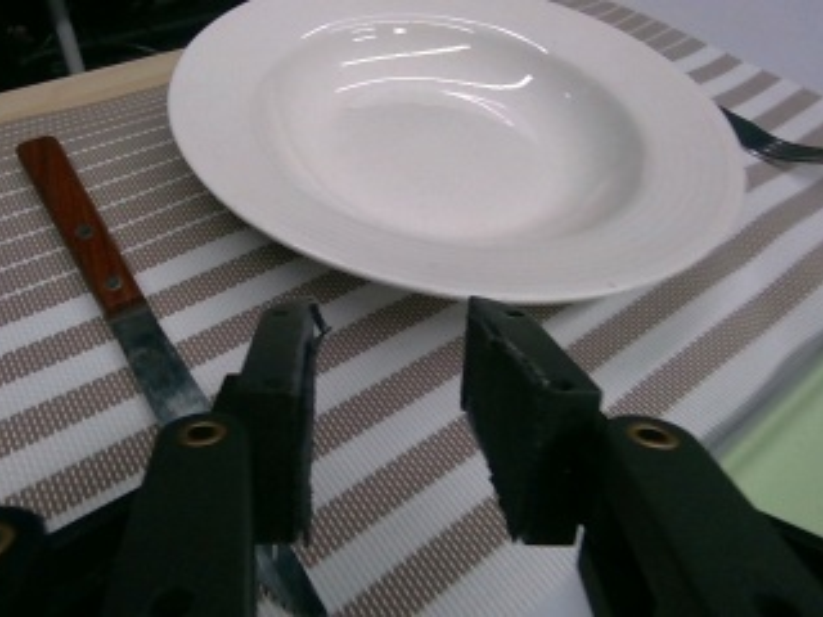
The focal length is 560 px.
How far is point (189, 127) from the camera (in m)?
0.190
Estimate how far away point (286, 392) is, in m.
0.077
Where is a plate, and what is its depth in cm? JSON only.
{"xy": [461, 145], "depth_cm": 24.5}
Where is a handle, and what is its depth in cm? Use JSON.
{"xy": [39, 152], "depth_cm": 21.9}
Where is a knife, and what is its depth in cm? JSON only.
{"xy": [176, 399], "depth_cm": 16.3}
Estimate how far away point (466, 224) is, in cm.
21.4
